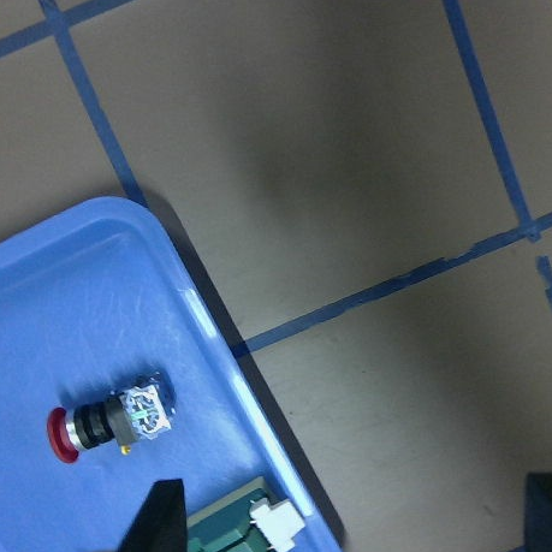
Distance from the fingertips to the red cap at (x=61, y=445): 0.273 m.
